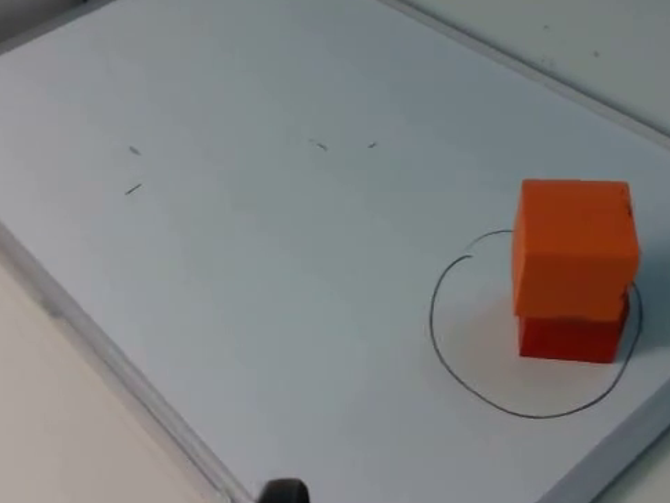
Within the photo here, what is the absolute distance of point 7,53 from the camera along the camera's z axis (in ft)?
2.39

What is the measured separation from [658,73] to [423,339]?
317 mm

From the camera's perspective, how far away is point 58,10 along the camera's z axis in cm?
78.5

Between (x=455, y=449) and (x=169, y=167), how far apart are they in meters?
0.30

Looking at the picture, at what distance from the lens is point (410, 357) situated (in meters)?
0.47

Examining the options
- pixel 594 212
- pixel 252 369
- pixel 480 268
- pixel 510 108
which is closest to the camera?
pixel 594 212

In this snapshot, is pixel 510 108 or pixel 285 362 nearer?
pixel 285 362

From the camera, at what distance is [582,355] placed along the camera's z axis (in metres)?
0.46

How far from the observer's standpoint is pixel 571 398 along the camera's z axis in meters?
0.45

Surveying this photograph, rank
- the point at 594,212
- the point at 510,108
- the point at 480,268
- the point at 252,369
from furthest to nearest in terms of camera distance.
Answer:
the point at 510,108 > the point at 480,268 > the point at 252,369 > the point at 594,212

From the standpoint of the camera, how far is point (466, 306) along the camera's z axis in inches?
19.55

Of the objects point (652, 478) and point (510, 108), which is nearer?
point (652, 478)

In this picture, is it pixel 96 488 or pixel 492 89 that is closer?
pixel 96 488

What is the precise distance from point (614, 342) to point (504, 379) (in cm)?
6.1

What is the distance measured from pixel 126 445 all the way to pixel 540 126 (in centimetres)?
35.5

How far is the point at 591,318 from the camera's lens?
424mm

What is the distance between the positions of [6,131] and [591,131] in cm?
43.0

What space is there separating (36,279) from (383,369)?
0.769 feet

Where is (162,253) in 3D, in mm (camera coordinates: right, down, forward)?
(-111, 1, 549)

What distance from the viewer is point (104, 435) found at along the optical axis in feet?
1.52

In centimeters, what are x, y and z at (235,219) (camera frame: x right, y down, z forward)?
(-6.6, -2.1, 56.5)

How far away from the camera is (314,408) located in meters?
0.46

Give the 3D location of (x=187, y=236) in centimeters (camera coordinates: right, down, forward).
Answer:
(-9.7, -0.9, 55.8)
